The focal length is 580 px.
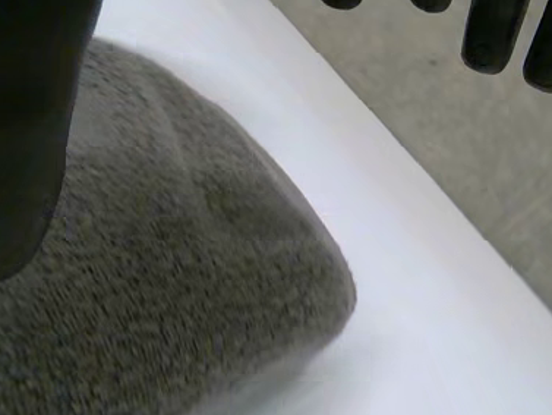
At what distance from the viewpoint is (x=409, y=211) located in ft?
1.94

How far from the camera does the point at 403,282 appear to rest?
0.47 metres

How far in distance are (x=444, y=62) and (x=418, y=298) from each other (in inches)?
13.56

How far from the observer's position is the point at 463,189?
0.67m

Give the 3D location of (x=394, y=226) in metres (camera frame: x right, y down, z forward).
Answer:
(0.114, 0.018, 0.545)

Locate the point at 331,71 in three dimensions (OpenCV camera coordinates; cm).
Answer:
(7.6, -18.3, 77.7)

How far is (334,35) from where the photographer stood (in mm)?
790

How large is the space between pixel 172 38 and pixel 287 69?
0.548ft

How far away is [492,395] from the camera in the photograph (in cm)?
42.4

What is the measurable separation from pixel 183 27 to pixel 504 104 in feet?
1.19

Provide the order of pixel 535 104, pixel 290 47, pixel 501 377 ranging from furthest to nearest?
pixel 290 47 > pixel 535 104 > pixel 501 377

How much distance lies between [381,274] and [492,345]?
0.12 meters

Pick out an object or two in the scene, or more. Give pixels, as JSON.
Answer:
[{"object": "towel", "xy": [88, 348]}]

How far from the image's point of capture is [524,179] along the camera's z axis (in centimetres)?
62.6

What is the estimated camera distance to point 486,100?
0.65 metres

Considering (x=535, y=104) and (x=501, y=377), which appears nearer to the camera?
(x=501, y=377)

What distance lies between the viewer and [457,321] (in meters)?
0.48
